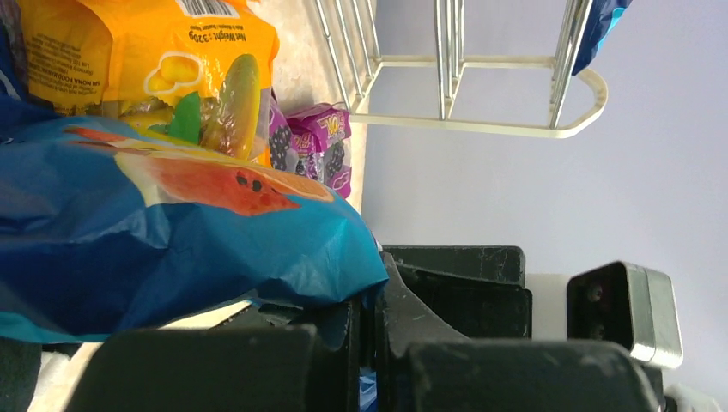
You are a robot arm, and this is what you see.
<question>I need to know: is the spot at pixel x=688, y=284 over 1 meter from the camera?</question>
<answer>no</answer>
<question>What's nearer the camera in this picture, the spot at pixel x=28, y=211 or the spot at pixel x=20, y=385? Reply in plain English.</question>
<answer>The nearer one is the spot at pixel x=28, y=211.</answer>
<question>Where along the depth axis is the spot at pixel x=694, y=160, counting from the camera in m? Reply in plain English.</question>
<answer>Maybe 0.66 meters.</answer>
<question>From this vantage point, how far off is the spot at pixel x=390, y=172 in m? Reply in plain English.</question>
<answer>Approximately 0.86 meters.</answer>
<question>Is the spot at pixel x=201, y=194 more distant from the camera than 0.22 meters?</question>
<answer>no</answer>
